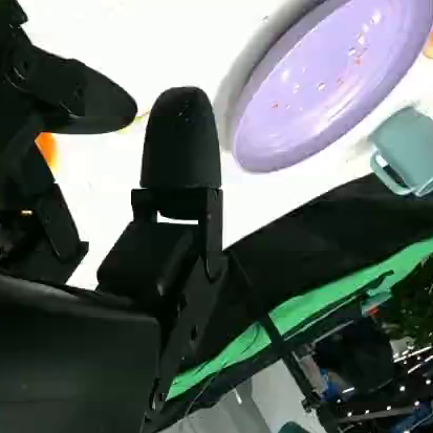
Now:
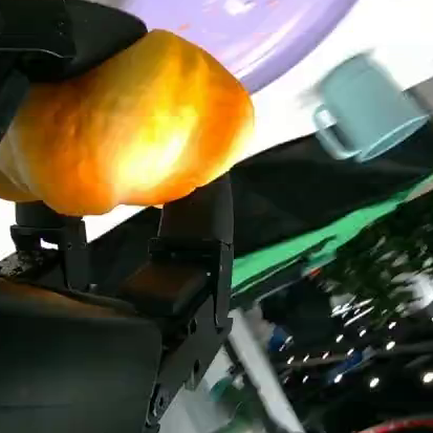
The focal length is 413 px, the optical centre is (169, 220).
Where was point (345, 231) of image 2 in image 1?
[402, 265]
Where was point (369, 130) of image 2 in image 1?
[421, 170]
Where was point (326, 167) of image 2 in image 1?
[376, 204]
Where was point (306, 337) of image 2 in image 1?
[365, 387]
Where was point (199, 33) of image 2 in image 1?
[285, 107]
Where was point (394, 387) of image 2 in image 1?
out of view
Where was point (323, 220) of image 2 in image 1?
[380, 255]
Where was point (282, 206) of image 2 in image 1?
[339, 243]
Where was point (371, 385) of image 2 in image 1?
out of view
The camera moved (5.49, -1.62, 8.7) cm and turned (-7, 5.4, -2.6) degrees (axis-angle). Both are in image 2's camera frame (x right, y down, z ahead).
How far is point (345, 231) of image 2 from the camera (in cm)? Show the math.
Same point in image 1: (402, 265)
Lens distortion: small
With the camera's turn undone = (402, 265) rotated by (7, -5.4, 2.6) degrees = (351, 223)
Parallax in y = 223 - 231 = -8 px, too small to triangulate
Depth by eye ≈ 107.1 cm
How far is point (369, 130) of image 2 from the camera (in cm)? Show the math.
Same point in image 1: (421, 170)
Lens distortion: small
With the camera's turn undone = (421, 170) rotated by (7, -5.4, 2.6) degrees = (378, 132)
Parallax in x = 378 - 369 = 9 px, too small to triangulate
Depth by eye ≈ 41.8 cm
